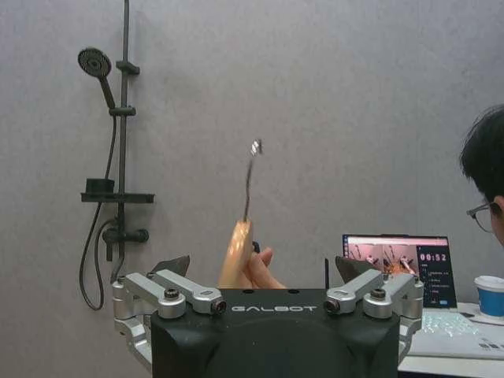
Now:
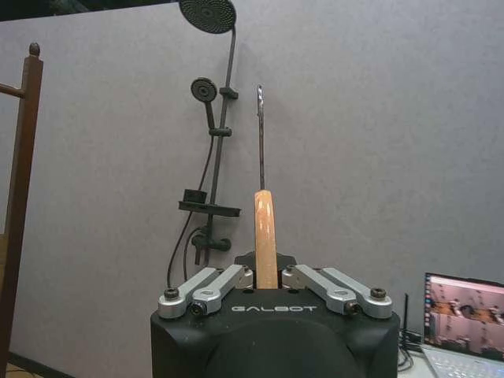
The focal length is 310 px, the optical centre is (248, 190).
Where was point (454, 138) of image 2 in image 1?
[359, 101]
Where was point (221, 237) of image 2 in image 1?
[136, 227]
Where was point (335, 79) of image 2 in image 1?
[242, 48]
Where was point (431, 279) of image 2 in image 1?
[348, 240]
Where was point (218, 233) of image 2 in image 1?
[132, 223]
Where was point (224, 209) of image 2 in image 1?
[135, 196]
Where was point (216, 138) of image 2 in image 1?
[118, 118]
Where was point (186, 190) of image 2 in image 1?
[88, 180]
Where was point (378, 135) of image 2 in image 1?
[289, 104]
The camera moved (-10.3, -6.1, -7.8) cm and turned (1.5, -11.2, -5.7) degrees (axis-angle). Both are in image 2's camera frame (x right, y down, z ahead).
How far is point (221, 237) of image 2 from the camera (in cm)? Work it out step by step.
In image 1: (136, 227)
Lens distortion: small
Without the rotation = (136, 227) rotated by (-1.5, 11.2, 5.7) degrees = (197, 225)
Disparity in x = 197 - 221 = -24 px
Pixels from centre = 197 - 248 = -51 px
Depth = (focal length · move right - pixels from centre · move ahead) / disparity = (310 · (-10.3) - (-51) · (-7.8)) / (-24) = (-3193 - 397.8) / (-24) = -3590.8 / (-24) = 149.6 cm
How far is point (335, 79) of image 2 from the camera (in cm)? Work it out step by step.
In image 1: (242, 48)
Lens distortion: small
Without the rotation = (242, 48) rotated by (-1.5, 11.2, 5.7) degrees = (317, 58)
Disparity in y = 58 - 79 = -21 px
Pixels from centre = 58 - 190 = -132 px
Depth = (focal length · move down - pixels from centre · move ahead) / disparity = (310 · (-6.1) - (-132) · (-7.8)) / (-21) = (-1891 - 1029.6) / (-21) = -2920.6 / (-21) = 139.1 cm
